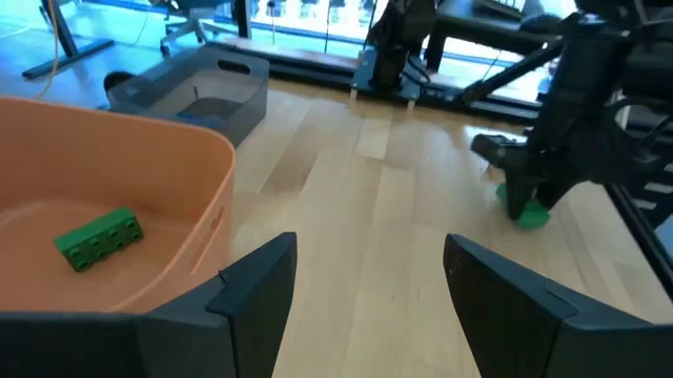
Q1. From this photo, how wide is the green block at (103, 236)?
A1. Around 3.6 cm across.

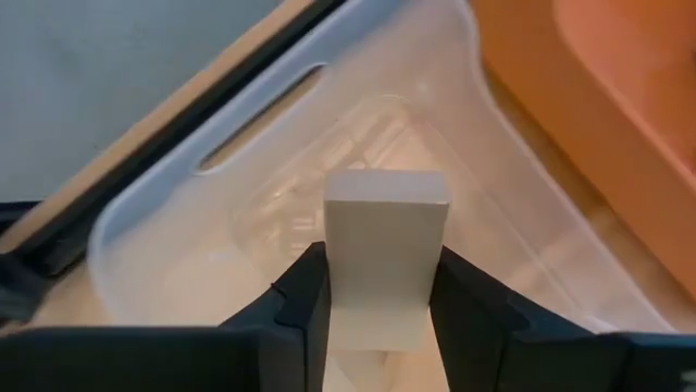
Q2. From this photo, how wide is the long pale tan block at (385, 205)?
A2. Around 2.8 cm across.

